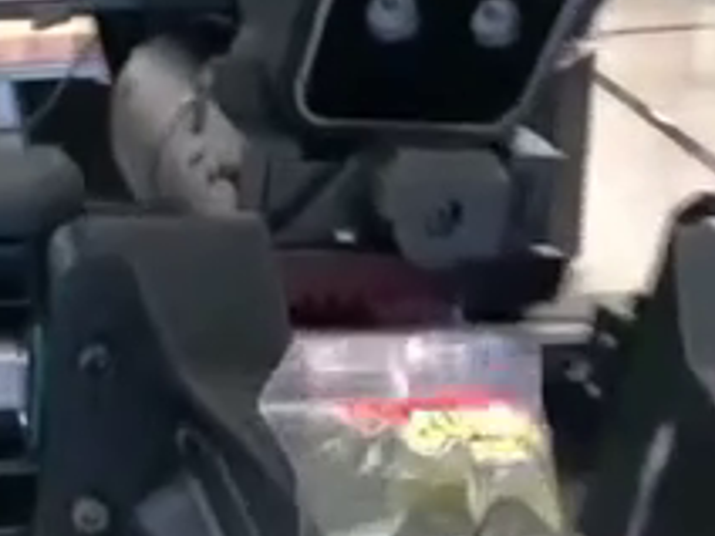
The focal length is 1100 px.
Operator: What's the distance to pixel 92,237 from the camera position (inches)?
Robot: 5.6 inches.
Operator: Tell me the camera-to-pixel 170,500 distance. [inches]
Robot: 6.0 inches.
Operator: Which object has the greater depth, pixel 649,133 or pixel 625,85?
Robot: Pixel 625,85.
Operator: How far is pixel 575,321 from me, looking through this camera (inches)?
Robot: 7.8 inches.
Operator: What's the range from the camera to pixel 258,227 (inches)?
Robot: 5.9 inches.
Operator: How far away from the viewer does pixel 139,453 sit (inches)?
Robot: 5.9 inches.
